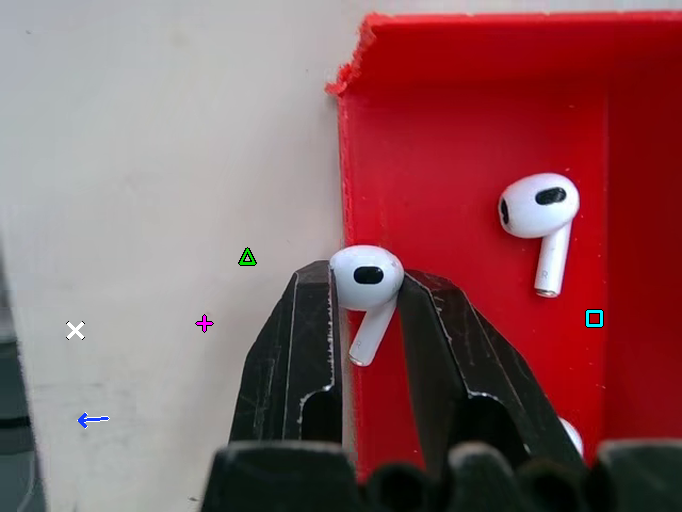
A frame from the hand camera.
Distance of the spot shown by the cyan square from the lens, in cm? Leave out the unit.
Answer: 12.1
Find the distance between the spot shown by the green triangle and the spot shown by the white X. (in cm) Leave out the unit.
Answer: 5.2
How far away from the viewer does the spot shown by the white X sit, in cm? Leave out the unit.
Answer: 11.4
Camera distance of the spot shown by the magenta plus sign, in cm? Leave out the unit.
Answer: 11.5
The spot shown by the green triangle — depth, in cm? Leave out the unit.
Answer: 11.4
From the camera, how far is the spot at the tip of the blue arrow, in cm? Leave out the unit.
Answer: 11.6
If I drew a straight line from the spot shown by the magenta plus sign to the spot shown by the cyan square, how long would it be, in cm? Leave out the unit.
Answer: 11.1
